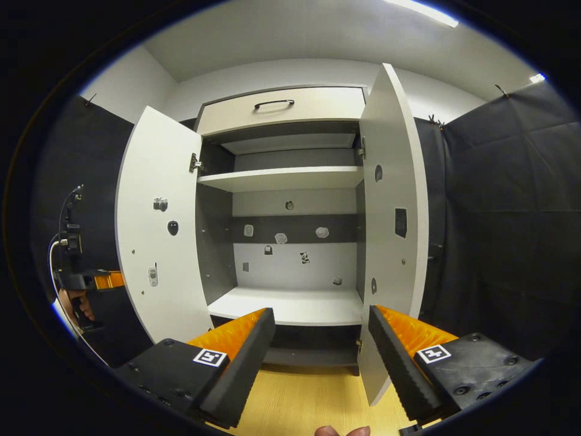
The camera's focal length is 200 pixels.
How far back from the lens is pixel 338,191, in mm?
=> Approximately 699 millimeters.
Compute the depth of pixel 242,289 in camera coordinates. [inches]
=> It's roughly 27.3 inches from the lens.
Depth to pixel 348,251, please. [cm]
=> I'd estimate 69.2 centimeters.
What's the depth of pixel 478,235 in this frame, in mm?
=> I'd say 579 millimeters.
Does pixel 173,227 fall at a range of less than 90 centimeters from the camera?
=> yes
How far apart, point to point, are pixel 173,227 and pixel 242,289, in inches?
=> It's about 16.7 inches.
